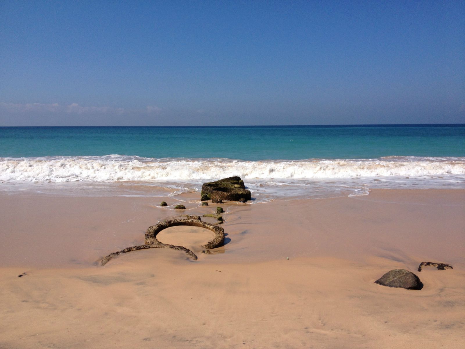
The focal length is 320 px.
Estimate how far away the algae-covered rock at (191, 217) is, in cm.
607.4
